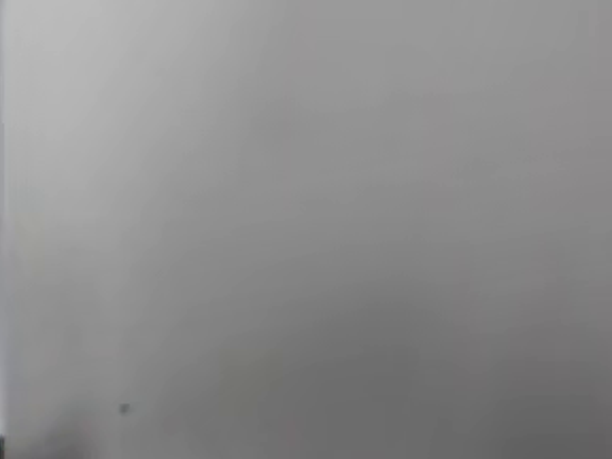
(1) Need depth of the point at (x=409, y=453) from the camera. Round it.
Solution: 0.10 metres
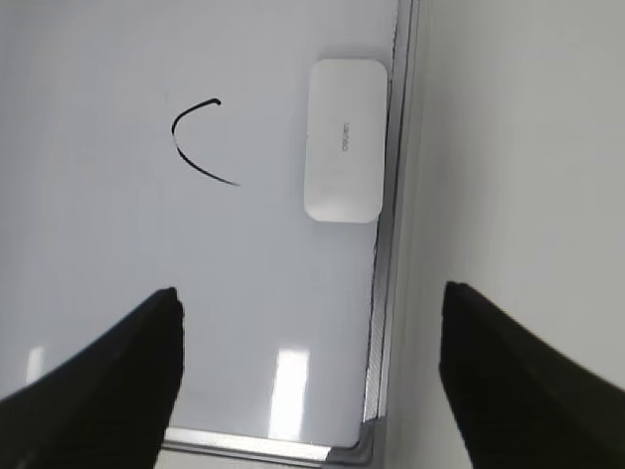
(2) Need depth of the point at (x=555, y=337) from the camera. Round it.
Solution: 0.38 metres
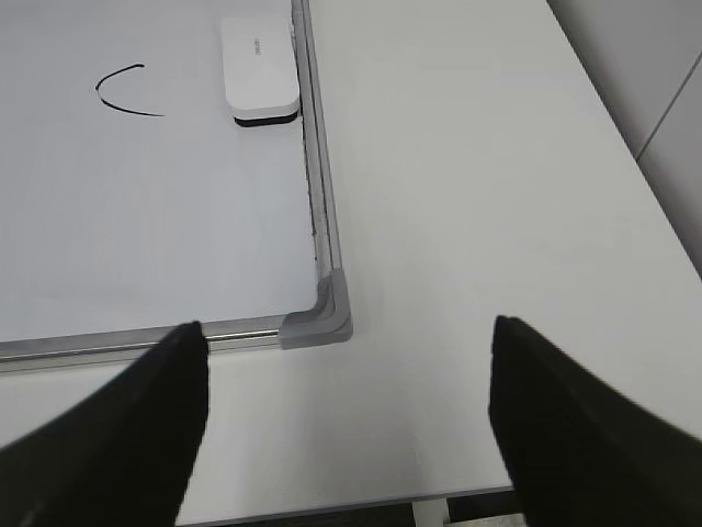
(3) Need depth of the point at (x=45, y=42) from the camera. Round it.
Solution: 0.51 metres
